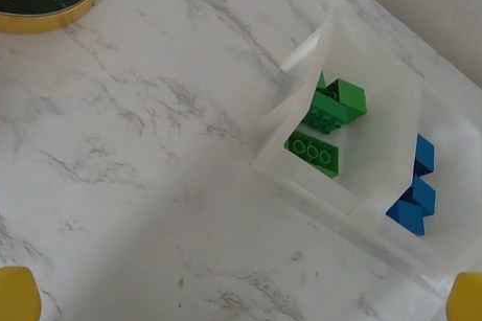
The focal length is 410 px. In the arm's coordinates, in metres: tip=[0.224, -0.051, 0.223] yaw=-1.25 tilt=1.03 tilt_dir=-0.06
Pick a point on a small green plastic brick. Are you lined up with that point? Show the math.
Small green plastic brick: pixel (327, 115)
Going straight down, the gripper lands at: (69, 318)
Offset right in the image: about 0.210 m
Offset up in the image: about 0.201 m
Image right, in the arm's axes = (cos(yaw), sin(yaw)) = (cos(-1.25), sin(-1.25)) = (0.315, -0.949)
Image up, in the arm's axes = (-sin(yaw), cos(yaw)) = (0.949, 0.315)
Move = offset right * image right + offset up * image up = 0.210 * (0.315, -0.949) + 0.201 * (0.949, 0.315) = (0.257, -0.136) m
New position = tip + move = (0.224, -0.051) + (0.257, -0.136) = (0.481, -0.187) m
Length of the move = sqrt(0.257^2 + (-0.136)^2) = 0.291 m
Lined up (within 0.02 m)? 0.291 >= 0.02, so no
